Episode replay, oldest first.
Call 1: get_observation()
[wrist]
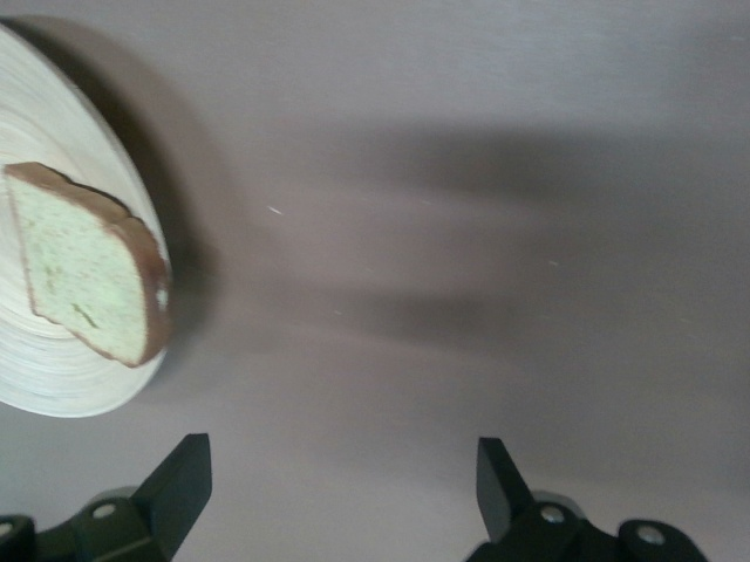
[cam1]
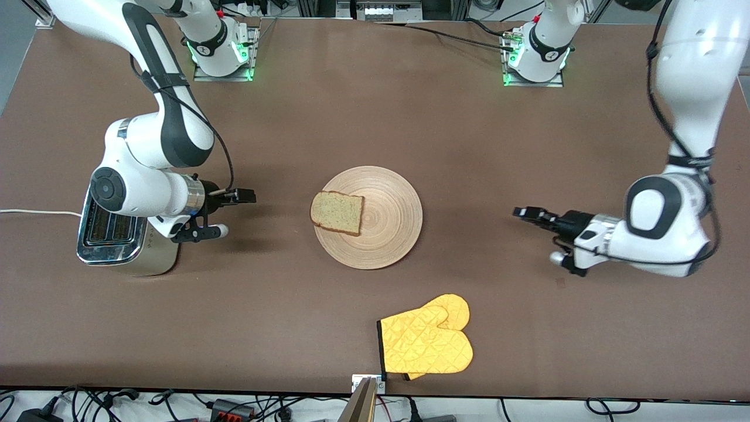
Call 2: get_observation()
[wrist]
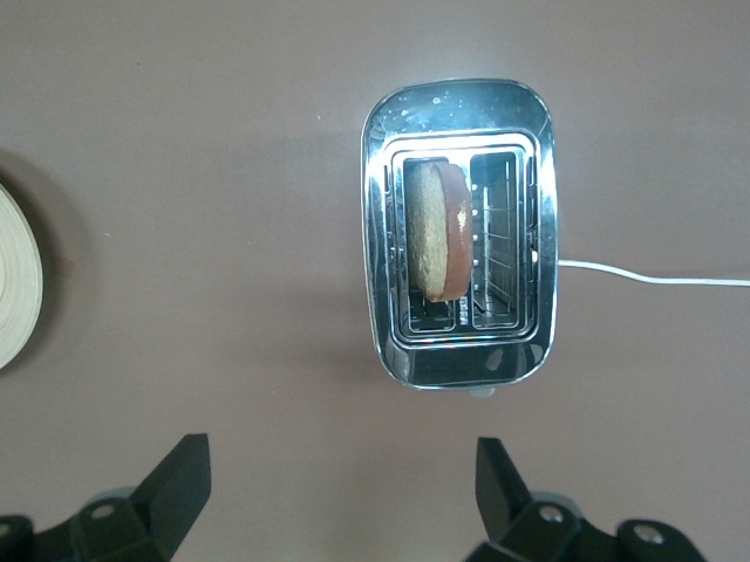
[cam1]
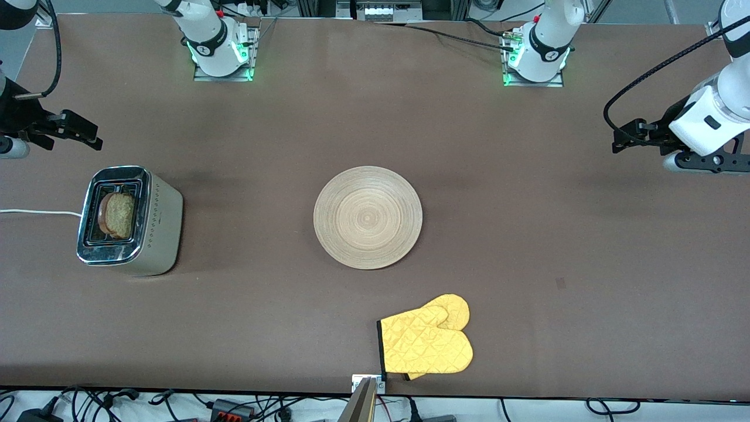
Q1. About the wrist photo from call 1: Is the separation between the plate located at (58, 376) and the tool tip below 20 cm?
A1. Nope

